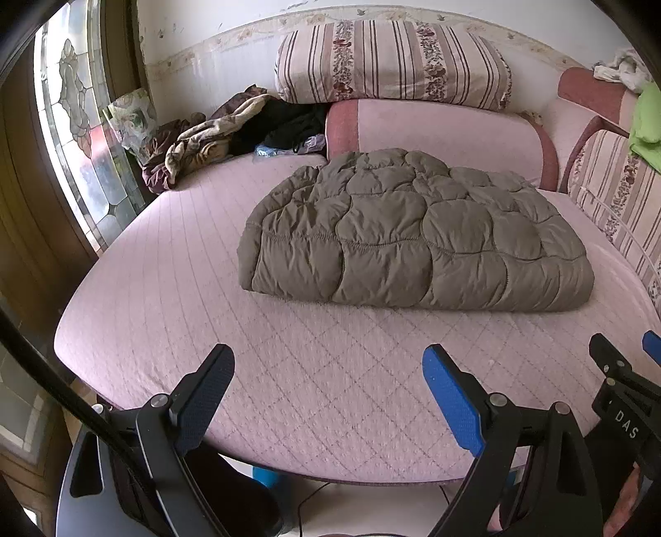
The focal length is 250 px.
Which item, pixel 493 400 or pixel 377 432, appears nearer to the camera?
pixel 493 400

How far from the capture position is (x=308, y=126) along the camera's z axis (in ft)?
2.493

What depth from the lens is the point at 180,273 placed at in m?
0.390

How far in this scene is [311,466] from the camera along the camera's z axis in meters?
0.201

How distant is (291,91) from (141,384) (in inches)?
34.08

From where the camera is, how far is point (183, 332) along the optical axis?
0.300 meters

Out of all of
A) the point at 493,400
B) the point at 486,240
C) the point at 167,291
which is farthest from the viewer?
the point at 167,291

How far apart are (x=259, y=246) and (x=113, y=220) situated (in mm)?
997

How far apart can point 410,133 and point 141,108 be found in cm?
110.3

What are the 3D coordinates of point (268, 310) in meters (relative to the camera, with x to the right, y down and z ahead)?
(-0.079, 0.046, 0.325)

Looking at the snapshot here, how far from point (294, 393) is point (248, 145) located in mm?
855

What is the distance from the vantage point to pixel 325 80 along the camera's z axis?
0.619 m

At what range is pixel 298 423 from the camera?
22.4cm

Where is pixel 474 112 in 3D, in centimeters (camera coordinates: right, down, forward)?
(46.6, -52.6, 59.3)

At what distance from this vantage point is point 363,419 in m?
0.221

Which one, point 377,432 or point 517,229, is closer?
point 377,432

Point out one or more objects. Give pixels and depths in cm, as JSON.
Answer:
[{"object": "bed", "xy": [165, 289], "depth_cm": 36.1}]

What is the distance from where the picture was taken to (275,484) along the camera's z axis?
41.7cm
